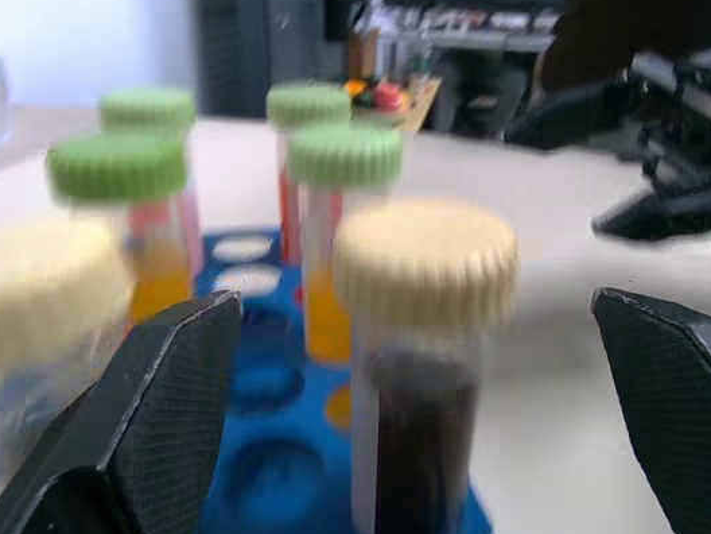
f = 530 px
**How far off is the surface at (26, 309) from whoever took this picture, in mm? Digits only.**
87

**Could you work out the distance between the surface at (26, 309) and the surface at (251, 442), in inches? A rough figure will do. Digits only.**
3

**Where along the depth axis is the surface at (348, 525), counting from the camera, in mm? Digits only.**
130

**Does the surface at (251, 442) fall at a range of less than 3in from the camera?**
nope

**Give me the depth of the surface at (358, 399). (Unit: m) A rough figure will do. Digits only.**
0.12

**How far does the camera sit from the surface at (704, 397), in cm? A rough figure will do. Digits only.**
7

